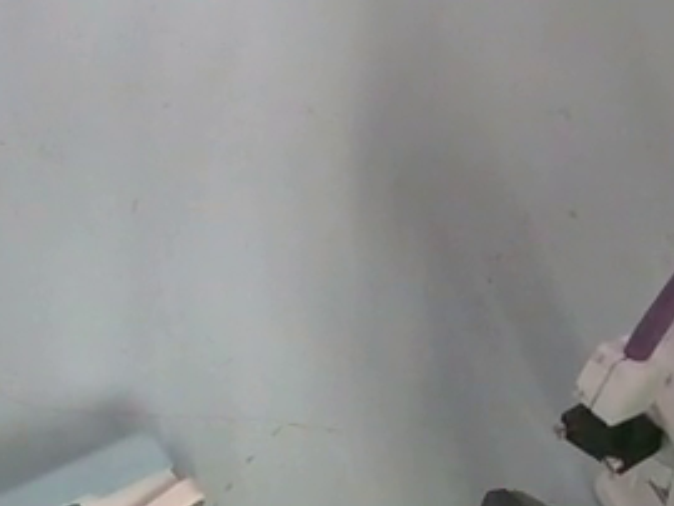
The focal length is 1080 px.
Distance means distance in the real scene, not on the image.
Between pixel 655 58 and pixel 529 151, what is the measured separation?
127 mm

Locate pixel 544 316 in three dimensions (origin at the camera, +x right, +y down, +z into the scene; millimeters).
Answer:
(97, 32, 533)

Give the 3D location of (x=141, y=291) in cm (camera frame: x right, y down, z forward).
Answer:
(-8.7, 1.7, 47.0)

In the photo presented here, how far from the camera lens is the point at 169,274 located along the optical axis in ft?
1.574

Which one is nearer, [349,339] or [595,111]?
[349,339]

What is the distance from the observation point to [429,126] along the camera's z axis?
0.585m

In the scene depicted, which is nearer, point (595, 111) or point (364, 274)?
point (364, 274)

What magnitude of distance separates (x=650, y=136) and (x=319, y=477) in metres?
0.300

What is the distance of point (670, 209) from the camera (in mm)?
604

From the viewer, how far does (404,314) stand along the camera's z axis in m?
0.508

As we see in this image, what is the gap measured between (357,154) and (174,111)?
0.309 ft

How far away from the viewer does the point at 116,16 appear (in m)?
0.564

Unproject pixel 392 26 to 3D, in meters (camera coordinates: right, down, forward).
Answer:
(0.027, -0.123, 0.622)

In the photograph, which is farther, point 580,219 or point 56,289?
point 580,219

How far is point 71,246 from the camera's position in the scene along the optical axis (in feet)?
1.551

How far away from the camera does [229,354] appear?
466 millimetres

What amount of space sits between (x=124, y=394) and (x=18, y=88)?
17.2 cm

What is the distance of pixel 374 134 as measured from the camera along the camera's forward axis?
0.570 meters

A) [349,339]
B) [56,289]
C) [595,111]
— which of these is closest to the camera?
[56,289]

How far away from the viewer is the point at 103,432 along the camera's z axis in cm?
42.5

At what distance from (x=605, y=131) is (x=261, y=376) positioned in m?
0.265

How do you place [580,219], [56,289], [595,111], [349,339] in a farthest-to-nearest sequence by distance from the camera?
[595,111] > [580,219] > [349,339] > [56,289]

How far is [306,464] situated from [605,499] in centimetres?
13.3
